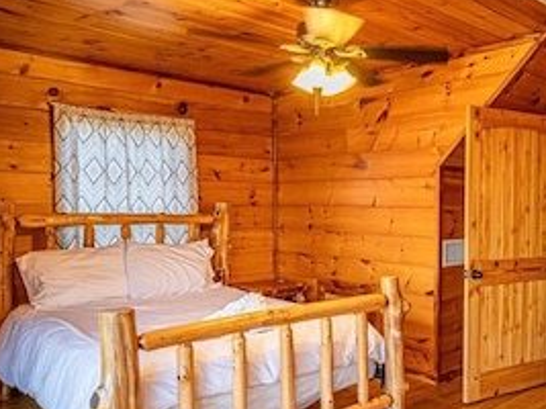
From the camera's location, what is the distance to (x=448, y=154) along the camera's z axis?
373cm

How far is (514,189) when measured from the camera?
348 cm

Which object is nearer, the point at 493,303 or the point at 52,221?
the point at 493,303

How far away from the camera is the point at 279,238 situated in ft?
17.6

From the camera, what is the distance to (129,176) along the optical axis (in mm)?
4585

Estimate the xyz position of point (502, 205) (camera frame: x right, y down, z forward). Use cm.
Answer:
(152, 0, 344)

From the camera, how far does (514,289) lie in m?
3.48

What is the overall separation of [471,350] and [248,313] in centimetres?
158

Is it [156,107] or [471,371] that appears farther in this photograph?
[156,107]

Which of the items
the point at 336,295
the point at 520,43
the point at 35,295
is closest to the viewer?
the point at 520,43

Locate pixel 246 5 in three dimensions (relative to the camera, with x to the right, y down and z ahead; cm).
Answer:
(-9, -102, 309)

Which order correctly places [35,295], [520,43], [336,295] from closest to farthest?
1. [520,43]
2. [35,295]
3. [336,295]

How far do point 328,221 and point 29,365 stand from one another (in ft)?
7.74

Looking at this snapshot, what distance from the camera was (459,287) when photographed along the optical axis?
3.99 meters

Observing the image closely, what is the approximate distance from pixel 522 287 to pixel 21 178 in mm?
3495

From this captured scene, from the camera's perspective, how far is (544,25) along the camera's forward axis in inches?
119

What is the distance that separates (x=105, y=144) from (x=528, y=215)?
3098mm

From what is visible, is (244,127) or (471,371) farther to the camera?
(244,127)

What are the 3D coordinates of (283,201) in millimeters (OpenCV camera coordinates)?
(144, -16, 5291)

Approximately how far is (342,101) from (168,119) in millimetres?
1359

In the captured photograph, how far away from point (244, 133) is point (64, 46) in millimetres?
1559

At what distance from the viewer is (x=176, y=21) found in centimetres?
344

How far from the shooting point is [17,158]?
4329 mm
